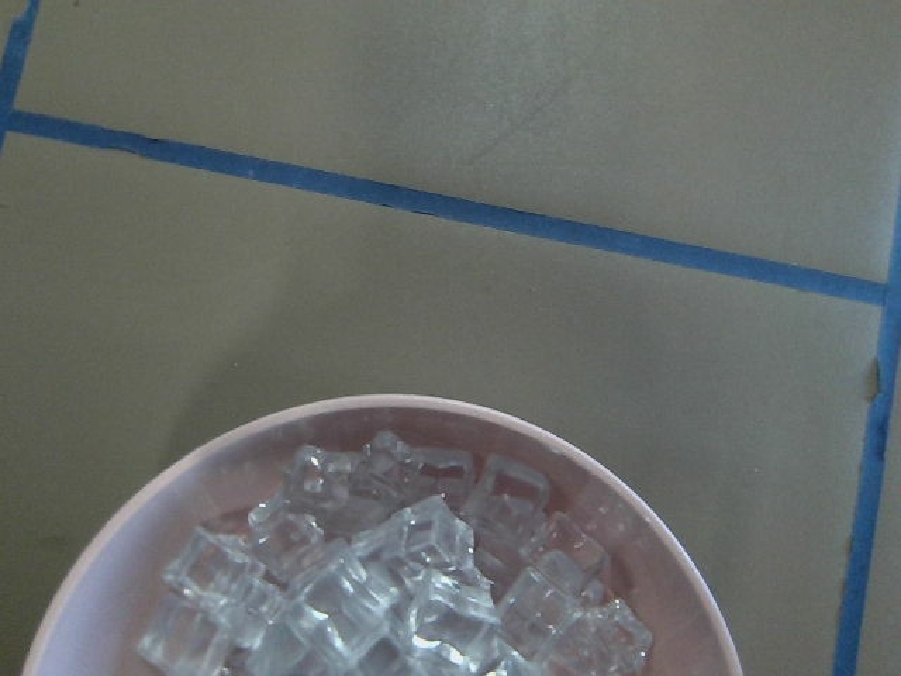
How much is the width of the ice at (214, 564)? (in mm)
23

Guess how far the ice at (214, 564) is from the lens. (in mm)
224

